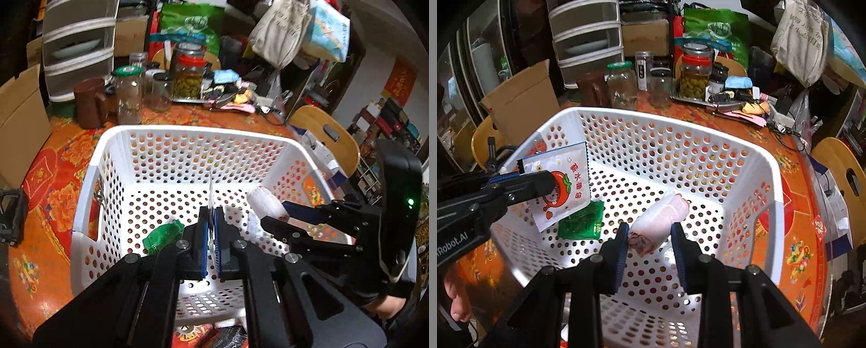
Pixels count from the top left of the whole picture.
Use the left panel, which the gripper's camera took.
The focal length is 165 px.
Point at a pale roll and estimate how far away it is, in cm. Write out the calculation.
Pixel: (264, 201)
Edges: (255, 214), (277, 198)
Size in pixels = √((277 - 255)² + (214 - 198)²) = 27 px
True size ≈ 3.2 cm
Depth = focal length · true size / size in pixels = 165 · 3.2 / 27 = 19.6 cm
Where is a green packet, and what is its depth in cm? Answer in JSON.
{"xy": [163, 235], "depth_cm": 21.1}
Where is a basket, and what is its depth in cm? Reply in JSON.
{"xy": [107, 149], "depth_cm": 16.6}
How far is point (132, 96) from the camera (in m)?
0.320
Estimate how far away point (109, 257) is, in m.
0.139
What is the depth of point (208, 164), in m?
0.263
